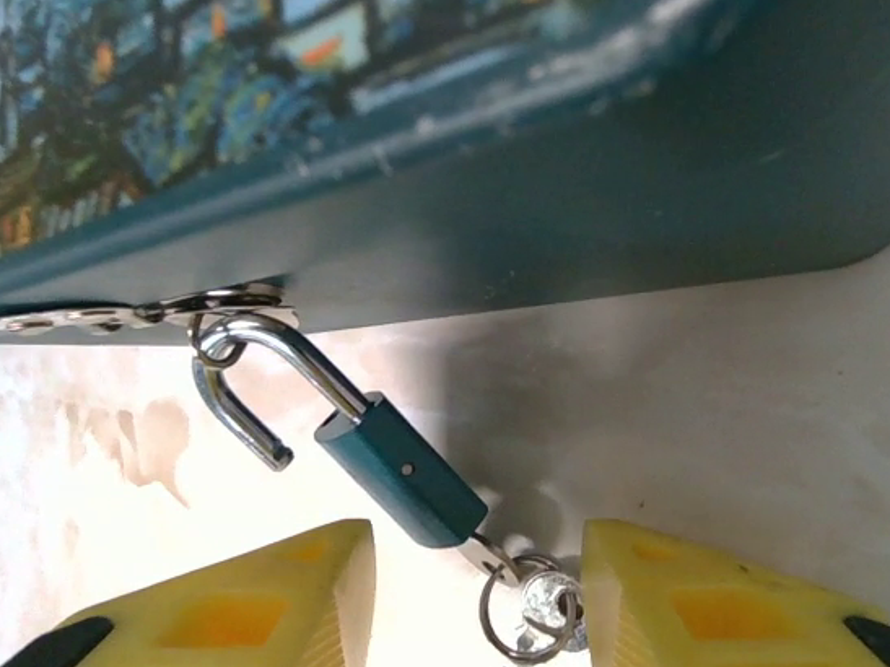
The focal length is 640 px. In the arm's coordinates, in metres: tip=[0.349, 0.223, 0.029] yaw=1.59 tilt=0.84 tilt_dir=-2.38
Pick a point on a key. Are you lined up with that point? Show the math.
Key: at (500, 560)
Spot straight below the gripper: (542, 530)
Offset right in the picture ~ -0.004 m
Offset up in the picture ~ -0.004 m
Picture right, in the arm's axes = (cos(yaw), sin(yaw)) = (cos(1.59), sin(1.59)) = (-0.019, 1.000)
Picture up, in the arm's axes = (-sin(yaw), cos(yaw)) = (-1.000, -0.019)
Move = offset right * picture right + offset up * picture up = -0.004 * (-0.019, 1.000) + (-0.004) * (-1.000, -0.019) = (0.004, -0.004) m
Target = tip + move = (0.349, 0.223) + (0.004, -0.004) = (0.353, 0.219) m
Distance to move = sqrt(0.004**2 + (-0.004)**2) = 0.006 m
Lined up (within 0.02 m)? 0.006 < 0.02, so yes
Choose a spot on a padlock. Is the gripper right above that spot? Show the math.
Padlock: at (397, 474)
Spot straight below the gripper: (542, 530)
Offset right in the picture ~ -0.010 m
Offset up in the picture ~ 0.011 m
Picture right, in the arm's axes = (cos(yaw), sin(yaw)) = (cos(1.59), sin(1.59)) = (-0.019, 1.000)
Picture up, in the arm's axes = (-sin(yaw), cos(yaw)) = (-1.000, -0.019)
Move = offset right * picture right + offset up * picture up = -0.010 * (-0.019, 1.000) + 0.011 * (-1.000, -0.019) = (-0.011, -0.010) m
Target = tip + move = (0.349, 0.223) + (-0.011, -0.010) = (0.338, 0.213) m
Distance to move = sqrt((-0.011)**2 + (-0.010)**2) = 0.015 m
Lined up (within 0.02 m)? 0.015 < 0.02, so yes
